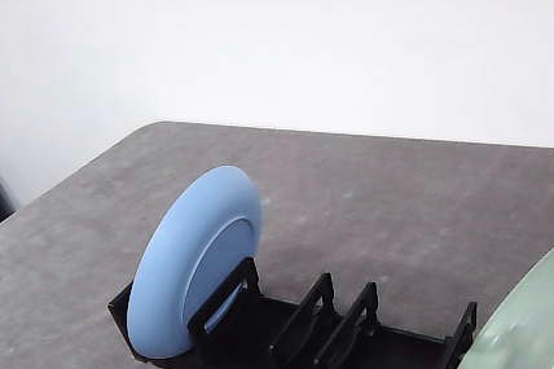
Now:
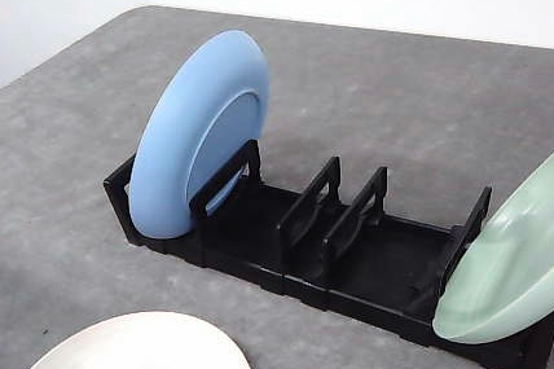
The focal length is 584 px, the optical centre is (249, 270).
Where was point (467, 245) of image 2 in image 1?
[460, 357]
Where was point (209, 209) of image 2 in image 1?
[207, 326]
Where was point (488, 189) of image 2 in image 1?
[473, 303]
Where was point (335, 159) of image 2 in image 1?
[326, 275]
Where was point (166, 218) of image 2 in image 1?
[164, 339]
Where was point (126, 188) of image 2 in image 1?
[126, 311]
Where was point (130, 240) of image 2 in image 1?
[135, 357]
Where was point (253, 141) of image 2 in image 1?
[249, 259]
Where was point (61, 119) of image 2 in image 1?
[77, 236]
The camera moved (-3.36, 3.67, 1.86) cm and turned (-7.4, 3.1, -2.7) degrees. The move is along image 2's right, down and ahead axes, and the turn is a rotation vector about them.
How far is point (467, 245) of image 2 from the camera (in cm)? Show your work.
In image 1: (460, 357)
Lens distortion: small
Corrected for the turn = (460, 357) rotated by (7.4, -3.1, 2.7) degrees = (420, 289)
Disparity in x = 420 - 467 = -47 px
Pixels from centre = 420 - 249 = 171 px
Depth = (focal length * move right - pixels from centre * move ahead) / disparity = (584 * (-3.36) - 171 * 1.86) / (-47) = (-1962.24 - 318.06) / (-47) = -2280.3 / (-47) = 48.5 cm
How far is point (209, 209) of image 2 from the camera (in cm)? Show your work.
In image 1: (207, 326)
Lens distortion: small
Corrected for the turn = (207, 326) rotated by (7.4, -3.1, 2.7) degrees = (174, 248)
Disparity in y = 248 - 209 = 39 px
Pixels from centre = 248 - 270 = -22 px
Depth = (focal length * move down - pixels from centre * move ahead) / disparity = (584 * 3.67 - (-22) * 1.86) / 39 = (2143.28 - (-40.92)) / 39 = 2184.2 / 39 = 56.0 cm
